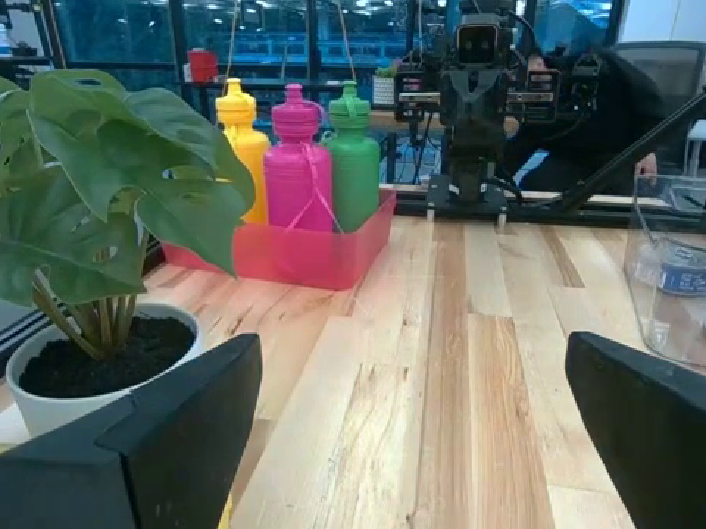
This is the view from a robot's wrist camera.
Of the spot at 290,55 and the spot at 233,459, nearest the camera position is the spot at 233,459.
The estimated depth of the spot at 121,428 from the camera is 6.4 cm.
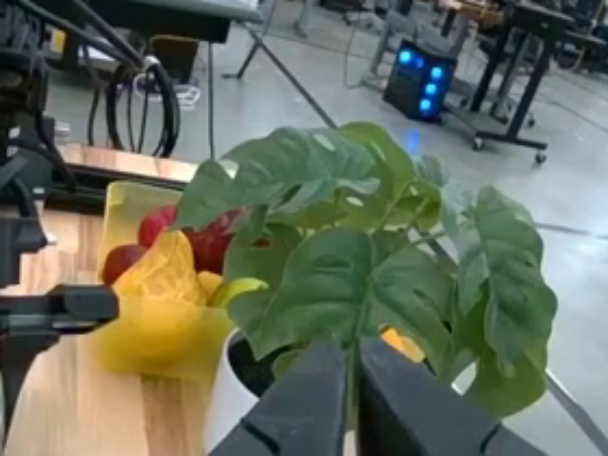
Of the spot at 244,200 and the spot at 276,103, nearest the camera position is the spot at 244,200.
The estimated depth of the spot at 333,46 from the camera is 613.2 cm.
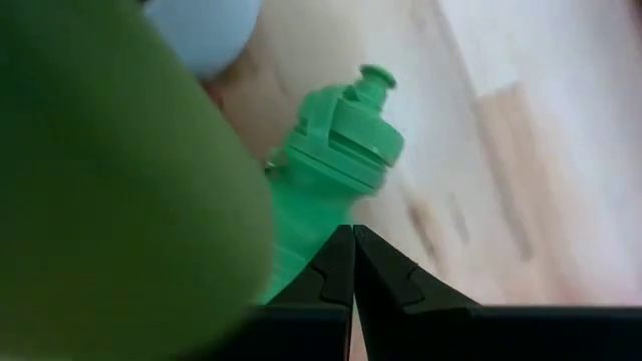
Of the spot at 354,199 and the spot at 531,233, nearest the camera position is the spot at 354,199.
The estimated depth of the spot at 455,238 from the camera is 17.7 cm.
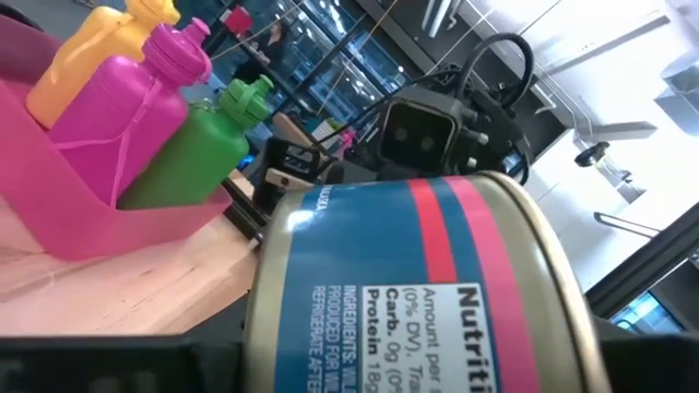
Of the spot at 651,146 and the spot at 477,243, nearest the camera position is the spot at 477,243.
The estimated depth of the spot at 581,185 from the camera is 414.5 cm.
